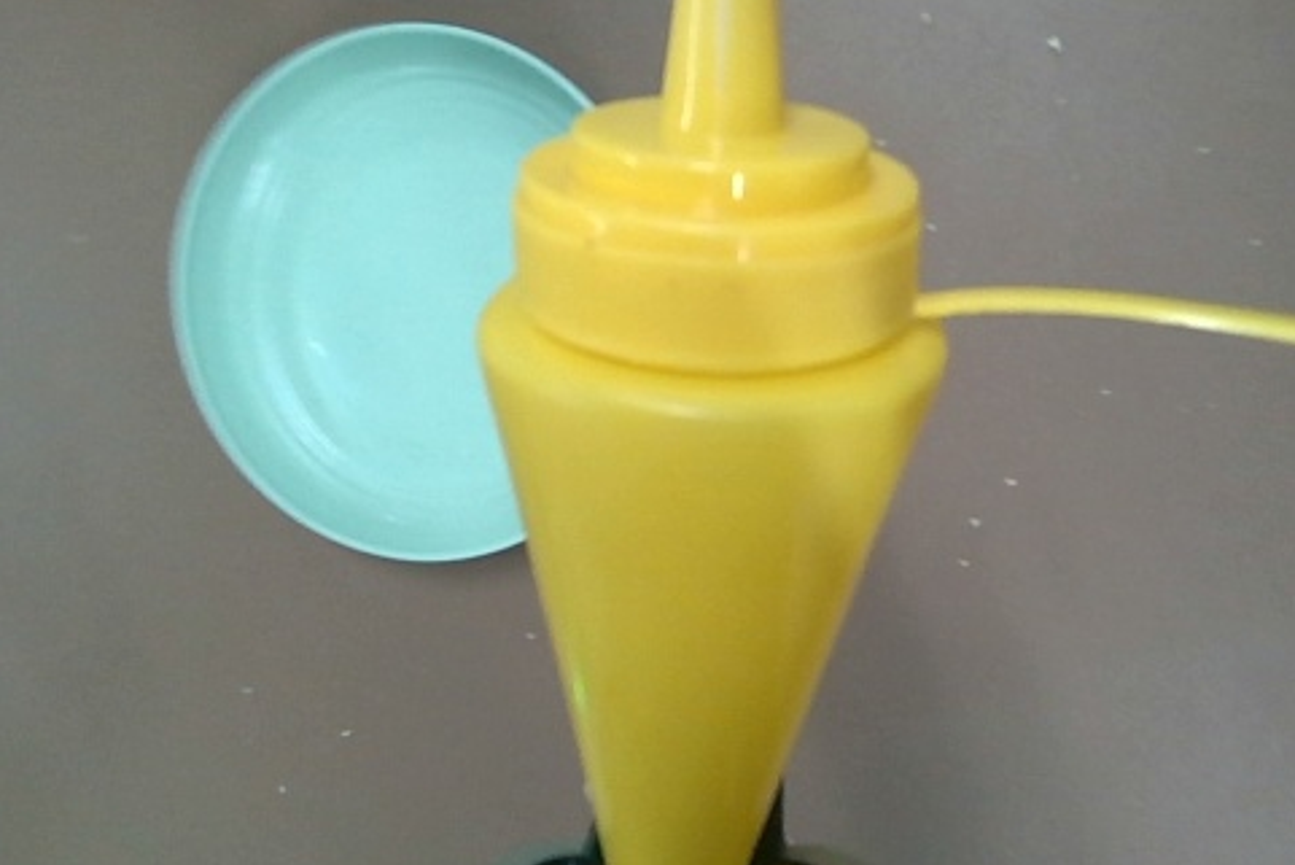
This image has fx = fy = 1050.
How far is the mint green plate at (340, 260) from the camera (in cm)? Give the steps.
Physical span: about 19.4 cm
Edges: (325, 533), (403, 25)
Span in the image = sqrt((403 - 325)^2 + (533 - 25)^2) = 514 px
Depth = focal length * physical span / span in the image = 1050 * 19.4 / 514 = 39.6 cm
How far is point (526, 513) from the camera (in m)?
0.093
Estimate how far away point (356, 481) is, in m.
0.414
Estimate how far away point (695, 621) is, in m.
0.091
